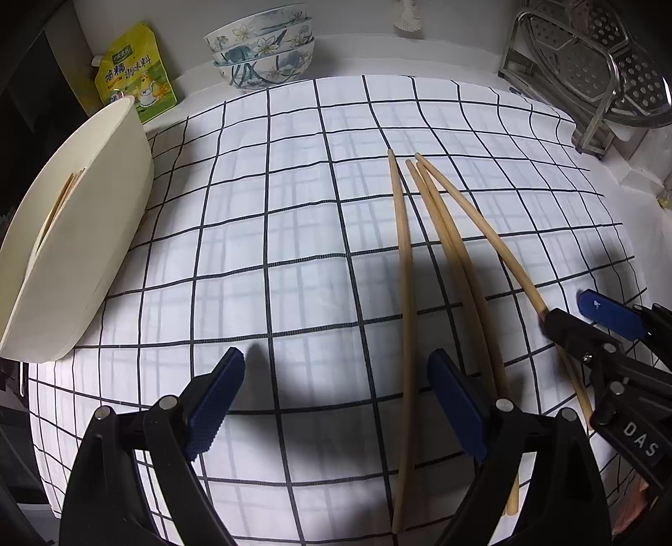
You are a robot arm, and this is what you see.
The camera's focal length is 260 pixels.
Question: Which has the lower depth value, point (340,375) or point (356,108)? Format: JSON
Answer: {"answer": "point (340,375)"}

Question: Which has the lower depth value, point (334,214) or point (413,311)? Format: JSON
Answer: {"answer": "point (413,311)"}

Question: Can you measure point (334,214) to point (317,451), in mm? Format: JSON
Answer: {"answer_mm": 132}

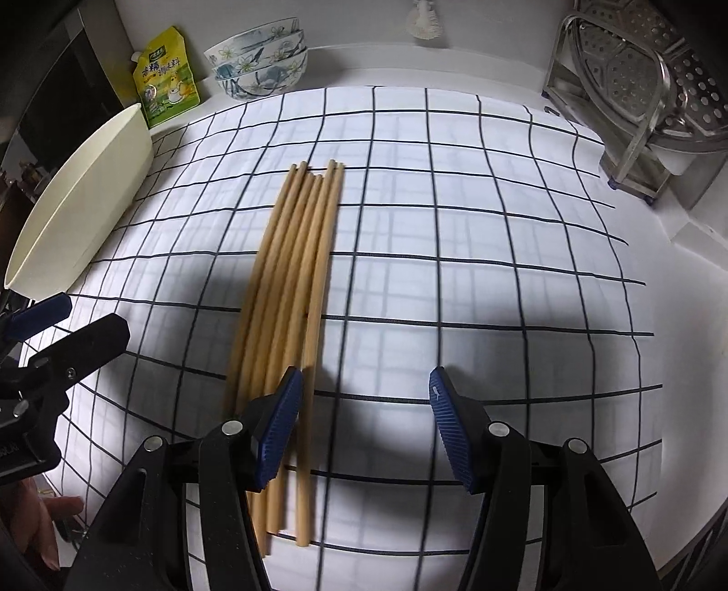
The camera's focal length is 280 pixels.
Question: Which has the lower depth value, point (592,192) or point (498,278)? Format: JSON
Answer: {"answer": "point (498,278)"}

Question: Can you measure point (469,326) to point (382,345), in mm? Format: JSON
Answer: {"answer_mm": 45}

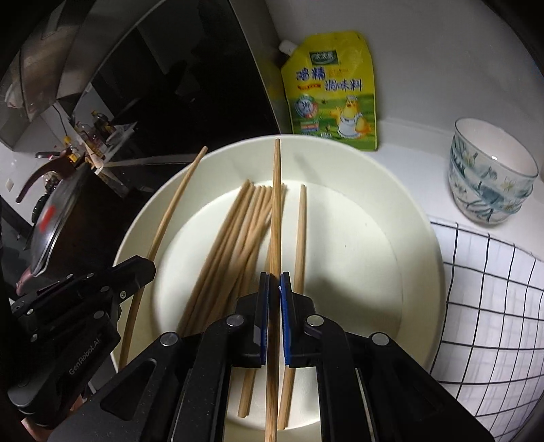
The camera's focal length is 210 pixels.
Question: Which has the lower depth value, point (182,242) or point (336,307)? Format: JSON
Answer: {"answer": "point (336,307)"}

Question: Can you measure point (375,270) to point (137,322), in mm? Format: JSON
Answer: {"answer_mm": 244}

